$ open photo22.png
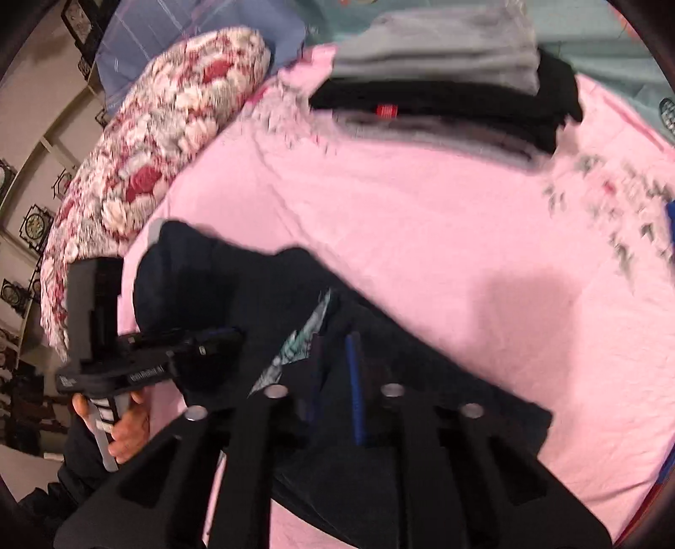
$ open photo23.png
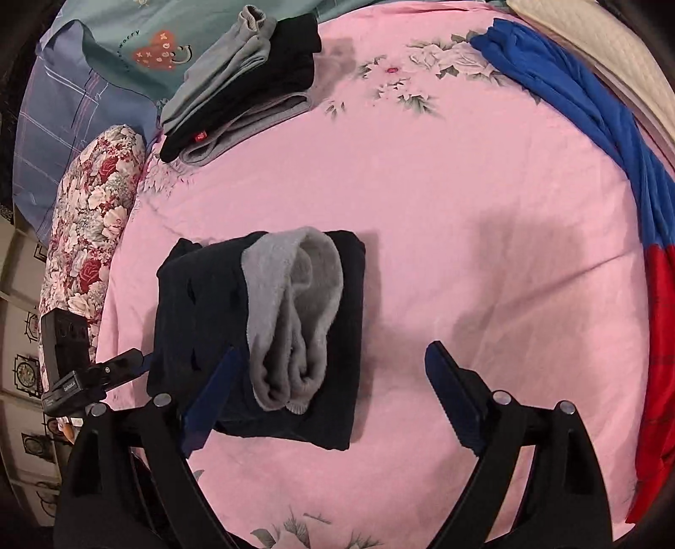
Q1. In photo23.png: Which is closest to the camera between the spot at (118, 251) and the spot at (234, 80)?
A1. The closer one is the spot at (234, 80).

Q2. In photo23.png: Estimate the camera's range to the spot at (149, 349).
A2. About 29.2 cm from the camera.

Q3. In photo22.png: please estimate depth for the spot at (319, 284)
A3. I'd estimate 21.6 cm.

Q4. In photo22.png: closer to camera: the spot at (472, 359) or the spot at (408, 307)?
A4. The spot at (472, 359) is nearer.

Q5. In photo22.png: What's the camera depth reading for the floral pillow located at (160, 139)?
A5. About 36.7 cm from the camera.

